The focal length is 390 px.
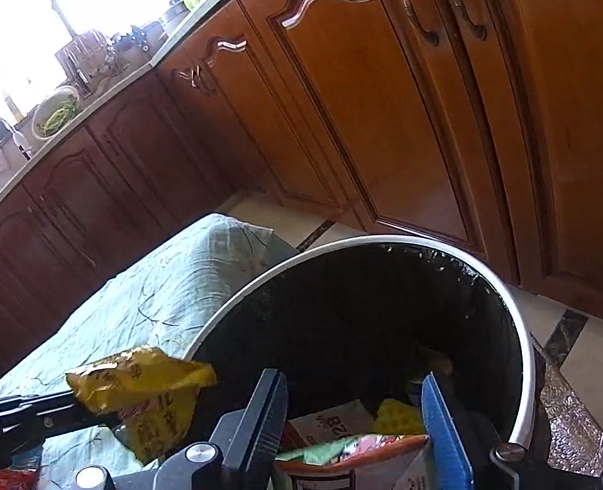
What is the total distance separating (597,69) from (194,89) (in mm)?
1237

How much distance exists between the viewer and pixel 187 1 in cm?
128.7

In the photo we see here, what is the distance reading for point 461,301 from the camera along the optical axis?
0.672 feet

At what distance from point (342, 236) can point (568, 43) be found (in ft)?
2.785

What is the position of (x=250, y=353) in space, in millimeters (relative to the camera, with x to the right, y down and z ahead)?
(-37, 75, 264)

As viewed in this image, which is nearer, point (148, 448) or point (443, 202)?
point (148, 448)

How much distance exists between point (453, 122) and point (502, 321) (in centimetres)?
44.6

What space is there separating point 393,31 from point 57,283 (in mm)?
1593

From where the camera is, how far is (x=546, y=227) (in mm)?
520

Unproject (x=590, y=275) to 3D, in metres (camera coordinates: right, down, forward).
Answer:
(0.461, 0.040, 0.495)

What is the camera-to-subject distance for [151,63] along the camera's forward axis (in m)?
1.410

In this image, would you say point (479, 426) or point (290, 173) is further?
point (290, 173)

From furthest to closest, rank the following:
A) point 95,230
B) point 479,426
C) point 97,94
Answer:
point 97,94 > point 95,230 > point 479,426

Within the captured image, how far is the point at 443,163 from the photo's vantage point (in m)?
0.618

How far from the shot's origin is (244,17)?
735mm

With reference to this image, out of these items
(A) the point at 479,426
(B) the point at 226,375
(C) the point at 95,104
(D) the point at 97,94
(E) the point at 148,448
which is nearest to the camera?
(A) the point at 479,426

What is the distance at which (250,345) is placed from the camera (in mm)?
264

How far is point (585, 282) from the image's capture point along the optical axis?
1.675 ft

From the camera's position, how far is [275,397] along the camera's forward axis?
0.104 meters

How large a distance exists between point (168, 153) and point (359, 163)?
41.44 inches

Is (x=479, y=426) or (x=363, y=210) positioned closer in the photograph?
(x=479, y=426)

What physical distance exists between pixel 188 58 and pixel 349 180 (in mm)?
691

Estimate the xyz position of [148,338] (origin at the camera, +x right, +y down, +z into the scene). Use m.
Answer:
(-0.153, 0.087, 0.352)
